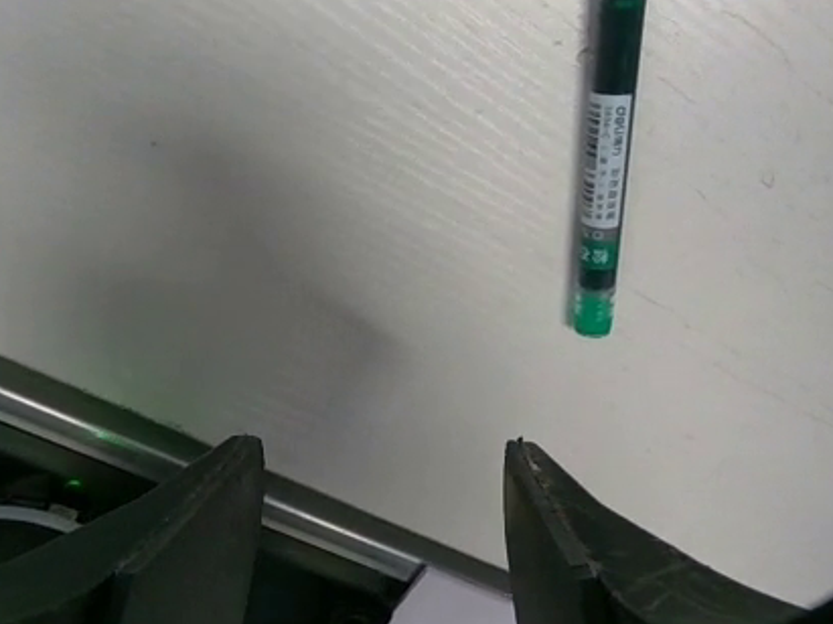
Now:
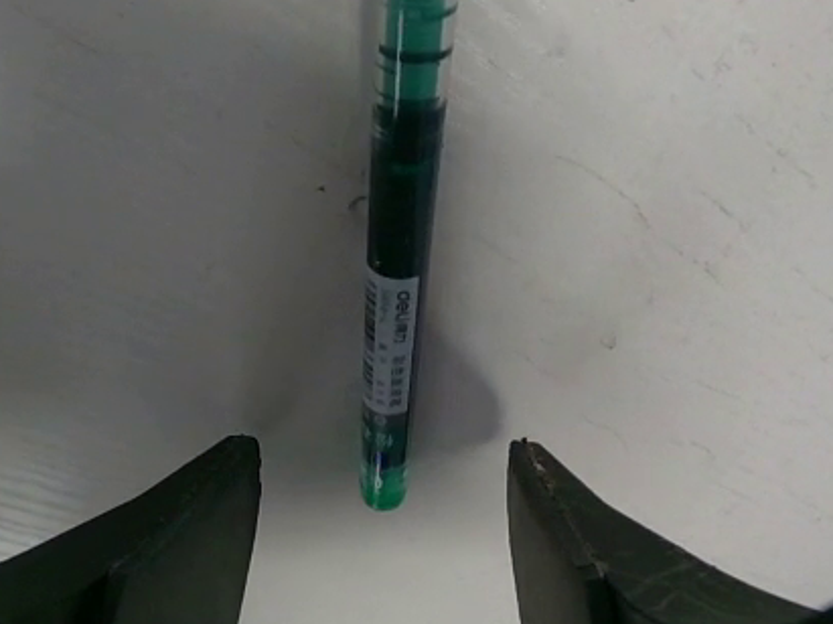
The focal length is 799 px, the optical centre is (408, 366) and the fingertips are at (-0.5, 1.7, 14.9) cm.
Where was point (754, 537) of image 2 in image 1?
out of view
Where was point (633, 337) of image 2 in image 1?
[786, 175]
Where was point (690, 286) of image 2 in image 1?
[828, 125]
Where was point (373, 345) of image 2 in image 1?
[595, 162]
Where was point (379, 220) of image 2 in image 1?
[604, 48]
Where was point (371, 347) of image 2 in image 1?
[593, 165]
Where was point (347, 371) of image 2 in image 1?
[568, 203]
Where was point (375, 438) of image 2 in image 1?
[592, 255]
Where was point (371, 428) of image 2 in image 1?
[589, 246]
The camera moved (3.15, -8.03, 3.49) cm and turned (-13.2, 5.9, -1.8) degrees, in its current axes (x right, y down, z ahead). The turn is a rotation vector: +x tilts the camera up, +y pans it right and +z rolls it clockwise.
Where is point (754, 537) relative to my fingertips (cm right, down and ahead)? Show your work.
Match in image 1: out of view, so can't triangulate
Estimated depth ≈ 19.9 cm
Right of the camera = (x − centre x) × depth / focal length = (754 − 408) × 19.9 / 799 = 8.6 cm
Down from the camera = (y − centre y) × depth / focal length = (537 − 366) × 19.9 / 799 = 4.3 cm
From the fingertips = (right, down, depth) − fingertips = (8.6, 4.3, 19.9) − (-0.5, 1.7, 14.9) = (9.1, 2.6, 5.0) cm
Would the fingertips close on that exact spot? no
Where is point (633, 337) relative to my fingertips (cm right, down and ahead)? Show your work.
Match in image 1: (786, 175)
Lens distortion: small
Corrected for the turn = (786, 175) rotated by (13.2, -5.9, 1.8) degrees = (725, -9)
Disparity in y = -9 − 337 = -346 px
Pixels from centre = -9 − 366 = -375 px
Depth = (focal length × move down − pixels from centre × move ahead) / disparity = (799 × (-8.03) − (-375) × 3.49) / (-346) = (-6415.97 − (-1308.75)) / (-346) = -5107.22 / (-346) = 14.8 cm
Right of the camera = (x − centre x) × depth / focal length = (633 − 408) × 14.8 / 799 = 4.2 cm
Down from the camera = (y − centre y) × depth / focal length = (337 − 366) × 14.8 / 799 = -0.5 cm
From the fingertips = (right, down, depth) − fingertips = (4.2, -0.5, 14.8) − (-0.5, 1.7, 14.9) = (4.7, -2.2, -0.1) cm
Would the fingertips close on that exact spot? no
